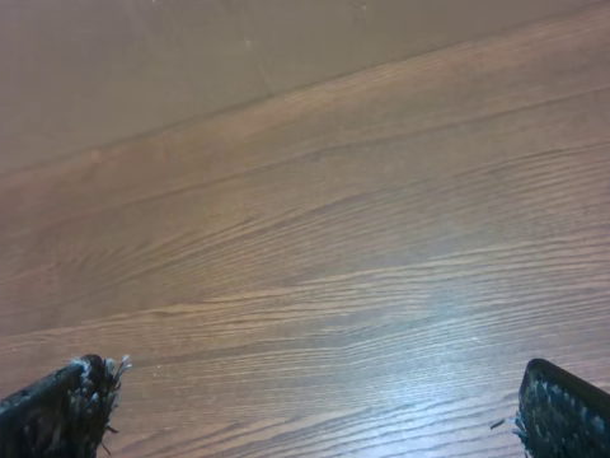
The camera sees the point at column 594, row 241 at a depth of 17.9 in.
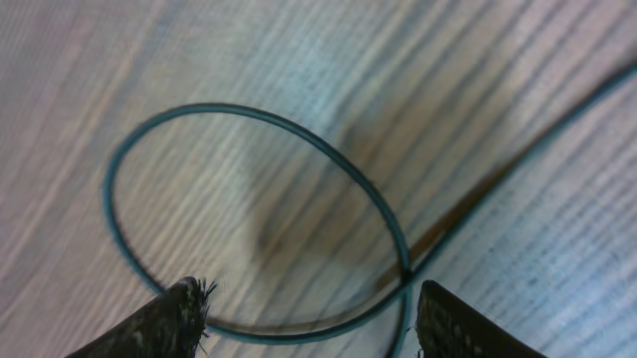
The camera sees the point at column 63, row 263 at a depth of 6.7 in.
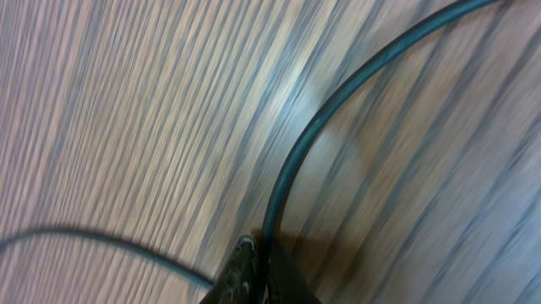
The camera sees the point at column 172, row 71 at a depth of 4.2 in.
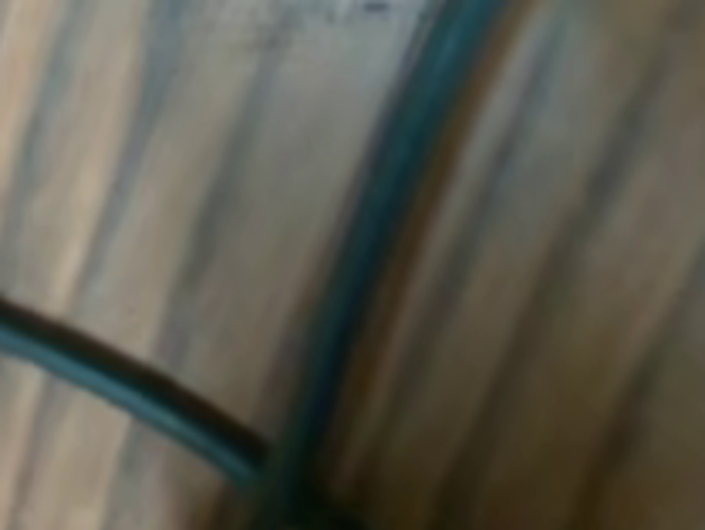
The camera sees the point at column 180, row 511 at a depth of 4.5 in.
